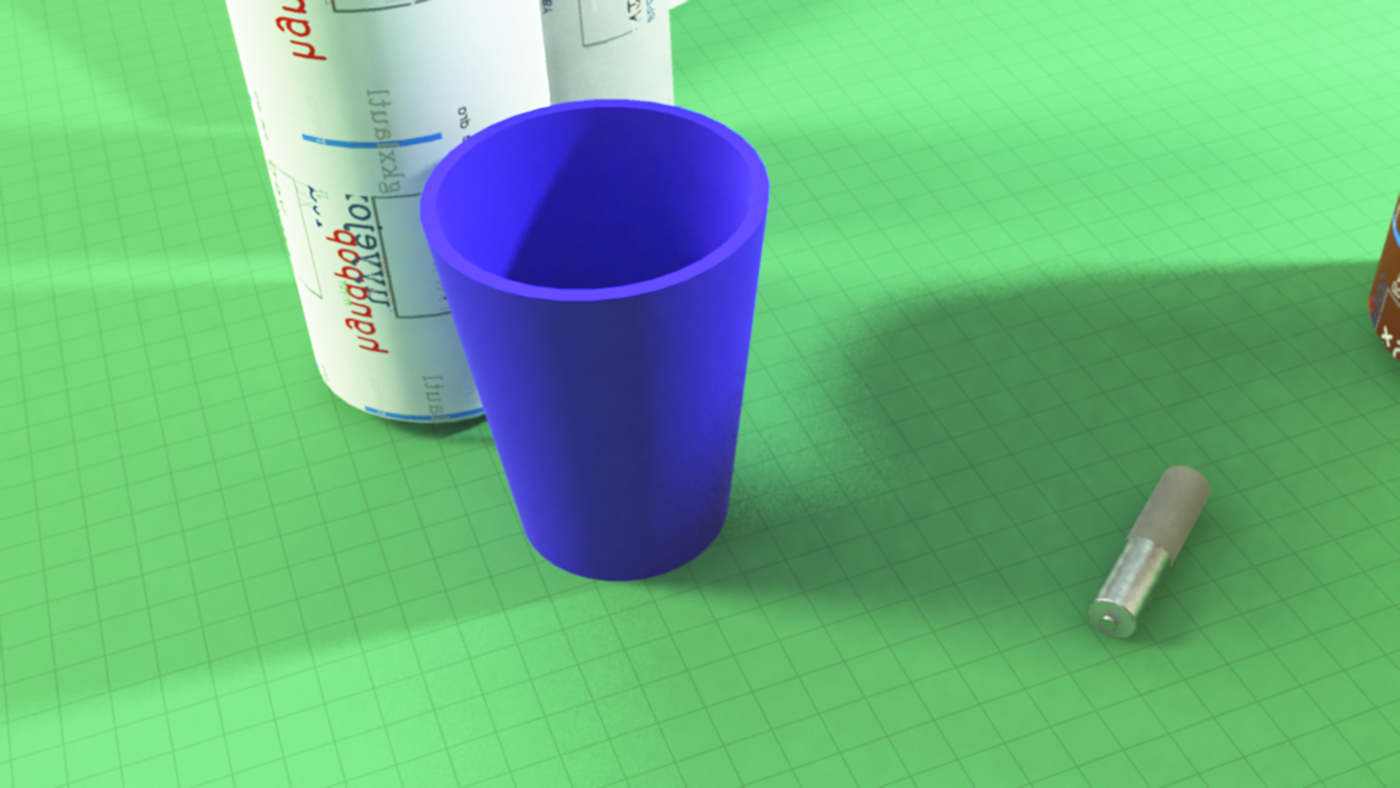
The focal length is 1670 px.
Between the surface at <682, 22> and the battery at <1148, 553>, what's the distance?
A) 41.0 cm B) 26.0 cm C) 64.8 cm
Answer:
B
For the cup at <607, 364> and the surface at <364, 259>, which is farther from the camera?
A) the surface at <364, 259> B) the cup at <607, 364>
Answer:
A
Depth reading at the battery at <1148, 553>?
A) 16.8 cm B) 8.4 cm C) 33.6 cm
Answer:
C
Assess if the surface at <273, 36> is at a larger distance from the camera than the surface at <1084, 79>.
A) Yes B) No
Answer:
B
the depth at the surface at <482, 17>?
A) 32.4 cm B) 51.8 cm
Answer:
A
